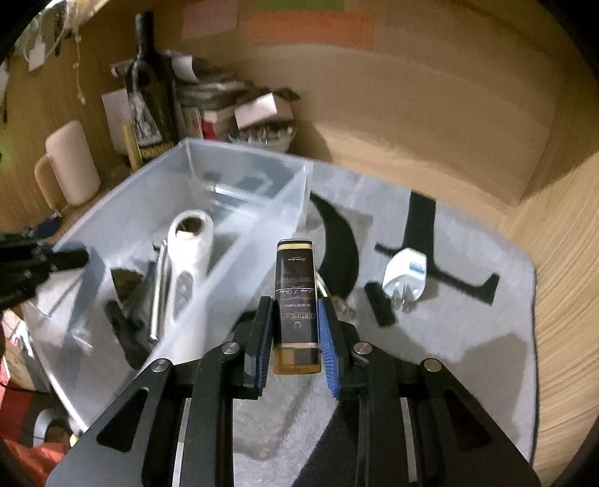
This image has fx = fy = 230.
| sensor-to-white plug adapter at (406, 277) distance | 176 mm |
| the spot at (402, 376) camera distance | 65 mm |
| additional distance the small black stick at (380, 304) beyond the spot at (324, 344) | 97 mm |
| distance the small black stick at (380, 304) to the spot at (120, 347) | 235 mm |
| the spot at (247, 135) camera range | 320 mm |
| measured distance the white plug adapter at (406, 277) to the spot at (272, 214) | 120 mm |
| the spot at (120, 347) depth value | 144 mm |
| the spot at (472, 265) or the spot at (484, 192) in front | the spot at (472, 265) |
